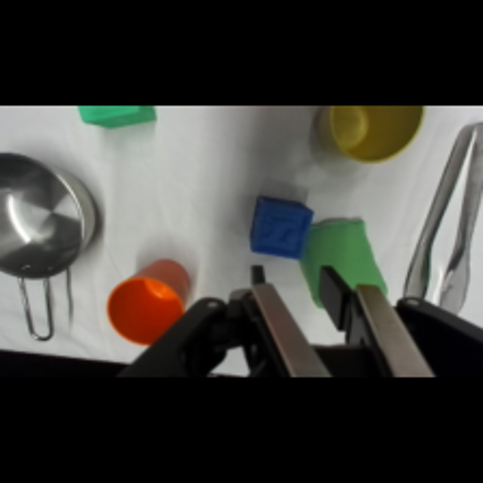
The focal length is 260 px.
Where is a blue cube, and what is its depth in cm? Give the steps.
Position in the image: (281, 227)
Opposite edges: (253, 223), (306, 232)
Size in pixels = sqrt((306 - 253)^2 + (232 - 223)^2) = 54 px
Actual size ≈ 5.8 cm
Depth = focal length * actual size / size in pixels = 260 * 5.8 / 54 = 27.9 cm
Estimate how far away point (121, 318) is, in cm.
28.7
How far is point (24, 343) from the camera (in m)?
0.373
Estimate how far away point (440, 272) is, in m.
0.347
